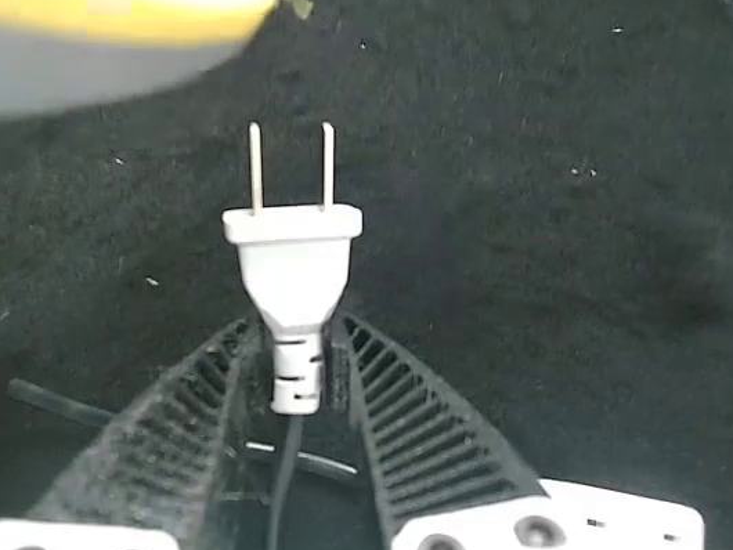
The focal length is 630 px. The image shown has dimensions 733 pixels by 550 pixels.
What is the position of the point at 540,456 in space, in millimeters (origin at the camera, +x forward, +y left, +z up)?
(191, -51, -54)

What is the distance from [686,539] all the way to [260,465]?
0.12 m

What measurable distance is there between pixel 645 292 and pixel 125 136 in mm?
176

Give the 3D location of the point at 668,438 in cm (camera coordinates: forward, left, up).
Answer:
(19.9, -9.2, -5.0)

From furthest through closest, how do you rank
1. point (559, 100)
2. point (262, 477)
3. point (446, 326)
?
point (559, 100), point (446, 326), point (262, 477)

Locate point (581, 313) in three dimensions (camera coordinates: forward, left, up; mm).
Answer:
(205, -69, -12)

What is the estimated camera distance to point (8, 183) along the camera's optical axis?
0.612 feet

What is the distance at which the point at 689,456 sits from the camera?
19.8 cm

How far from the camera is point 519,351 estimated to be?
0.20m

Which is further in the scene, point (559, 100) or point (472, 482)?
point (559, 100)

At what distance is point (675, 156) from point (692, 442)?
3.86 inches

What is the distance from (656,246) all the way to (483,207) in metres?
0.06

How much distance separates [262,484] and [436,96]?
138mm

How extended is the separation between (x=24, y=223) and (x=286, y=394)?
0.12 metres

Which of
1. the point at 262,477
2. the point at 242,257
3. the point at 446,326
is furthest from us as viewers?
the point at 446,326

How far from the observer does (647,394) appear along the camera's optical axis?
202 millimetres

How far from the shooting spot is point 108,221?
0.19 metres

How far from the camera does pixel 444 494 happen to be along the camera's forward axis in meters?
0.09

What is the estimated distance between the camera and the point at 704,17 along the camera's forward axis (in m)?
0.25

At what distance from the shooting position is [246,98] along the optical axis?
206 mm

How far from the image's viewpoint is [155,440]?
9.1 centimetres

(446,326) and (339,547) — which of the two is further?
(446,326)

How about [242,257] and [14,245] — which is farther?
[14,245]
